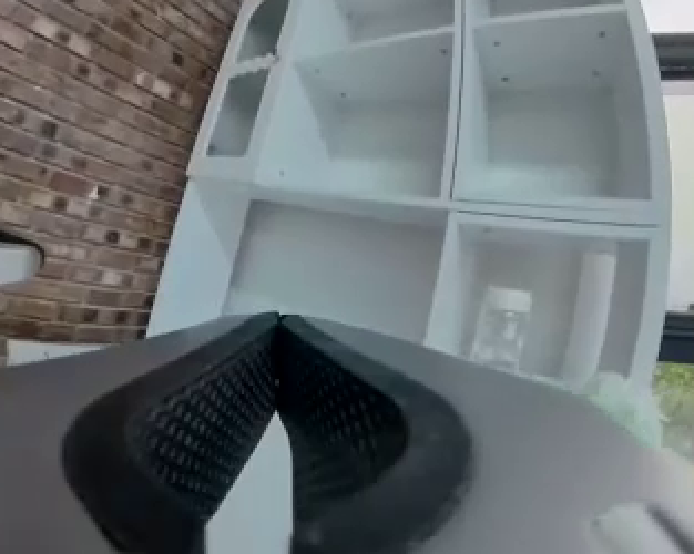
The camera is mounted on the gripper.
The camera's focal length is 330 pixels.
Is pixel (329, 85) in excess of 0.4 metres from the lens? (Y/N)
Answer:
Y
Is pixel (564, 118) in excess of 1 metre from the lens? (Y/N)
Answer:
N
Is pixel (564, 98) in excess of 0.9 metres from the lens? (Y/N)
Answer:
N
